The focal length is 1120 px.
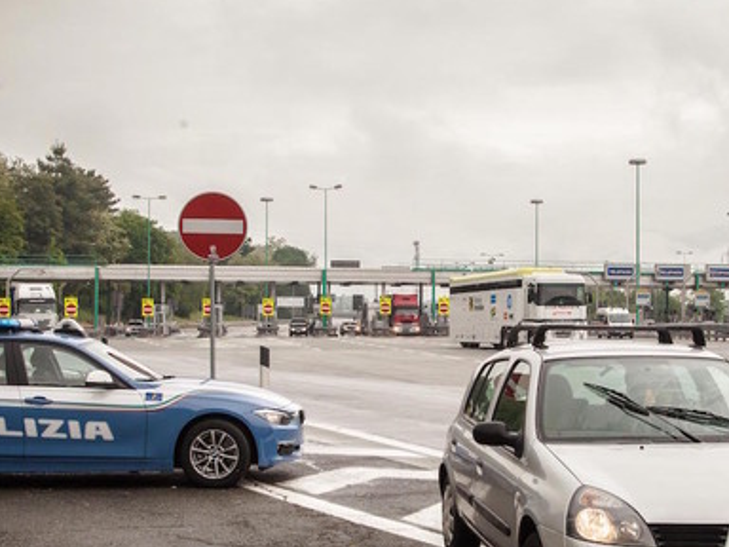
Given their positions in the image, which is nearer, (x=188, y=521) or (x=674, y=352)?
(x=674, y=352)

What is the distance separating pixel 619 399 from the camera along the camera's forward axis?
19.6ft

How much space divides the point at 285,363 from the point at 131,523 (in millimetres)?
25062

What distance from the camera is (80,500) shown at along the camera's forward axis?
31.2 ft

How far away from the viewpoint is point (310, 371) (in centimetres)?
2928

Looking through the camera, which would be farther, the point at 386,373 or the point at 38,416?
the point at 386,373

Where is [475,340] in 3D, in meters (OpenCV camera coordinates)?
(5.28, 3.21, 52.94)

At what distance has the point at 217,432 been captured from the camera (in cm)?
1011

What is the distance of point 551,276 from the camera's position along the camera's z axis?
45.3 m

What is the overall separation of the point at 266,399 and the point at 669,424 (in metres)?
5.34

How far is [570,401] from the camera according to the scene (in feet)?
19.4

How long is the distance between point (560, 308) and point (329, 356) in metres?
10.7

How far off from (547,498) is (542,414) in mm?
781

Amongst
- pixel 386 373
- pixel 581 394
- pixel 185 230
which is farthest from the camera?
pixel 386 373

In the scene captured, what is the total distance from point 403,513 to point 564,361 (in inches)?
119

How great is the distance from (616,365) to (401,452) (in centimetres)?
660

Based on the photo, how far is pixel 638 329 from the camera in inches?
308

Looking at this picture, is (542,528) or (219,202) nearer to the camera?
(542,528)

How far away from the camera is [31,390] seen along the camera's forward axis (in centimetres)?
997

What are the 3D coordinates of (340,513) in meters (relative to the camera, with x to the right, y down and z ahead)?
(-0.18, 1.89, 8.81)

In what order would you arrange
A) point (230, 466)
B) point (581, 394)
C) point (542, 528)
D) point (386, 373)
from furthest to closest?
point (386, 373)
point (230, 466)
point (581, 394)
point (542, 528)

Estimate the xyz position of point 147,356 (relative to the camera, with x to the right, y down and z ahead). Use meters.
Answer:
(-7.26, 2.80, 38.32)

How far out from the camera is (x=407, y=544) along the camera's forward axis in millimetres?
7630
